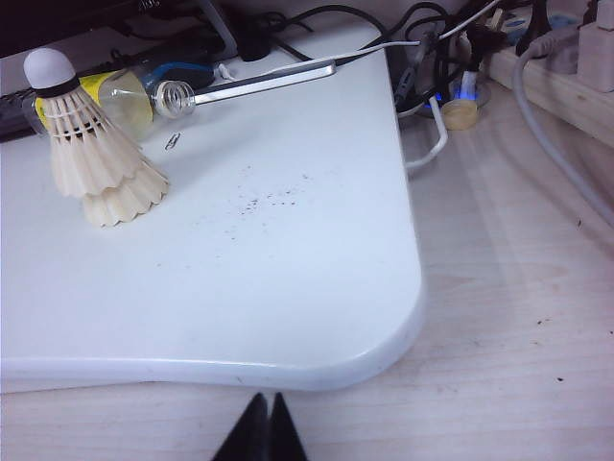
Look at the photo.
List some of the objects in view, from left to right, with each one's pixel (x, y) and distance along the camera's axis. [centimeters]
1. black keyboard: [13, 125], 49.6 cm
2. white feather shuttlecock: [94, 161], 28.0 cm
3. clear plastic bottle: [133, 107], 40.2 cm
4. black cable: [271, 21], 52.1 cm
5. silver metal bar: [308, 72], 41.6 cm
6. white cable: [441, 142], 32.4 cm
7. white cable: [545, 44], 34.8 cm

